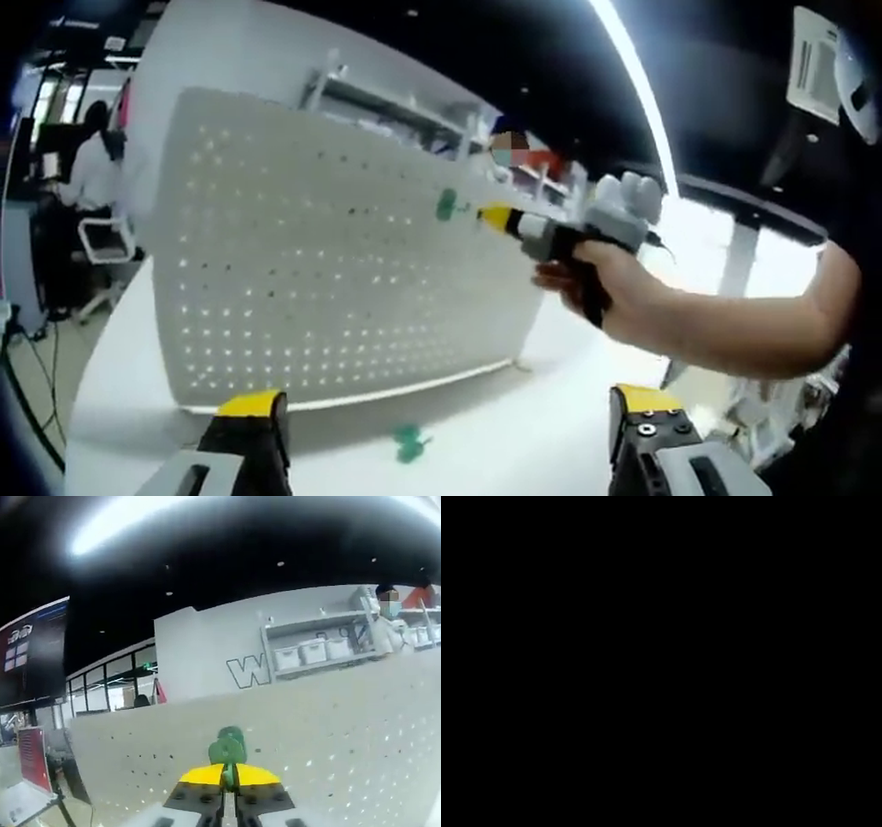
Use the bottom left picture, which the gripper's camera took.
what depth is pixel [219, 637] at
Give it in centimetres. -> Pixel [219, 637] sits about 286 cm away.
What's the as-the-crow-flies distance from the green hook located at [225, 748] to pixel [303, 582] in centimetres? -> About 324 cm apart.
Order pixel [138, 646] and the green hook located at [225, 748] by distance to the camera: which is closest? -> The green hook located at [225, 748], it seems.
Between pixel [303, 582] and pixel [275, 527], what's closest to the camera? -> Pixel [275, 527] sits closer.
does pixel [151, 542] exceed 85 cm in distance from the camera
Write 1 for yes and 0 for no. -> 1
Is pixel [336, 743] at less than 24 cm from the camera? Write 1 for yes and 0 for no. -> 1
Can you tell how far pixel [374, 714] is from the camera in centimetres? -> Roughly 14 cm.
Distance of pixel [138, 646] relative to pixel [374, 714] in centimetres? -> Around 434 cm.
